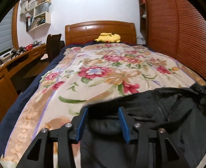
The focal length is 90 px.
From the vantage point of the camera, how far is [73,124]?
2.96 inches

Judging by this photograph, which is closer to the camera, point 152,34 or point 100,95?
point 100,95

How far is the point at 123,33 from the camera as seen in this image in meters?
1.433

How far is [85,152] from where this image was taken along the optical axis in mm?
138

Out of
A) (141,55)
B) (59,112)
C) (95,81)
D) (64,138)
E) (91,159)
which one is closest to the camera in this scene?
(64,138)

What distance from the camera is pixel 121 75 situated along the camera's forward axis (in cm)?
45.7

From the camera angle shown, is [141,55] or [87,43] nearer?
[141,55]

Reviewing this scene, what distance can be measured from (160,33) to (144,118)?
1334mm

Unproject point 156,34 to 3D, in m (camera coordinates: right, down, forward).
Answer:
(0.845, -0.799, 0.980)

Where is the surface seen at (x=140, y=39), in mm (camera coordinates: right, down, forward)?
(803, -977, 1576)

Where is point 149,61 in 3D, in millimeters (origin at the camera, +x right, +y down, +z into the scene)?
(409, -200, 654)

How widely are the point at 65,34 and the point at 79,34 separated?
29.2 cm

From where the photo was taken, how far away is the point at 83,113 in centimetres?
9.5

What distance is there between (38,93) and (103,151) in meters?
0.393

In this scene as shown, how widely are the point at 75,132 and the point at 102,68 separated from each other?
1.634ft

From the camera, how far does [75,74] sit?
0.480 meters

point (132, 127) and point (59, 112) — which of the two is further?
point (59, 112)

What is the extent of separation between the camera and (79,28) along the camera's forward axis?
131.1cm

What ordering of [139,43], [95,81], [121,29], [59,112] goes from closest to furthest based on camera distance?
1. [59,112]
2. [95,81]
3. [121,29]
4. [139,43]

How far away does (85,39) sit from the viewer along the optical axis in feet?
4.593

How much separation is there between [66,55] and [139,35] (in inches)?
60.86

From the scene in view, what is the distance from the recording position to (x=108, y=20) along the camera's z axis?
4.331 feet

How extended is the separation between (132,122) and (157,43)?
4.699 ft
